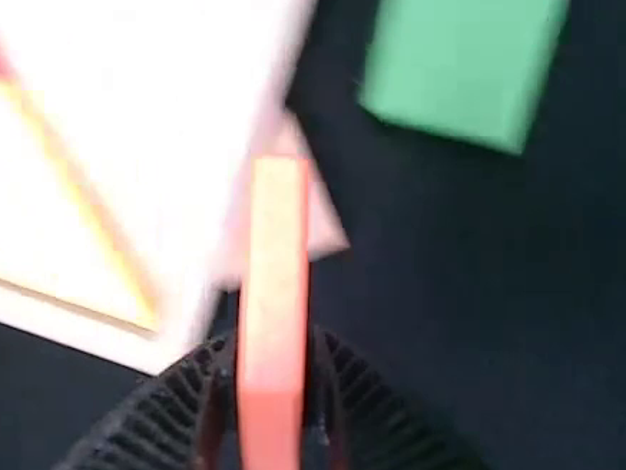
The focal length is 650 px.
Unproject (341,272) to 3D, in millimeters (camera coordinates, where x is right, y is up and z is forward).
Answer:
(8, -10, 175)

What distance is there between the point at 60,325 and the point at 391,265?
0.090 meters

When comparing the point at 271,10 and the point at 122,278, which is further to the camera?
the point at 122,278

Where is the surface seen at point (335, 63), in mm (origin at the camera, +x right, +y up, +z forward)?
(5, 41, 158)

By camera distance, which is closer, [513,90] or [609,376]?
[513,90]

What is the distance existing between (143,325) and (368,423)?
0.302ft

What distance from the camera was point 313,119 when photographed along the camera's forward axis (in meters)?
0.162

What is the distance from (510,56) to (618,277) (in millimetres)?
70

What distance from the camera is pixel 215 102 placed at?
0.517 ft

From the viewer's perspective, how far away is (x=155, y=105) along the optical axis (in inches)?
6.24

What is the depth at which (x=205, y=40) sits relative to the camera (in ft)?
0.503

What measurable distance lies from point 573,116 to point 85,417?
0.157m

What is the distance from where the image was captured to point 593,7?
15.5 centimetres

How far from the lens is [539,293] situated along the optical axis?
0.583 ft

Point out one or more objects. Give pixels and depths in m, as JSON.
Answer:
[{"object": "green square", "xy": [463, 42], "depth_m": 0.147}]

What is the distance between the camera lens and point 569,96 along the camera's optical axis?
0.528 ft

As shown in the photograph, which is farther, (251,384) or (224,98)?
(224,98)

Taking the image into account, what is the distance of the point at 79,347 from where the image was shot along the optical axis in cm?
17.6
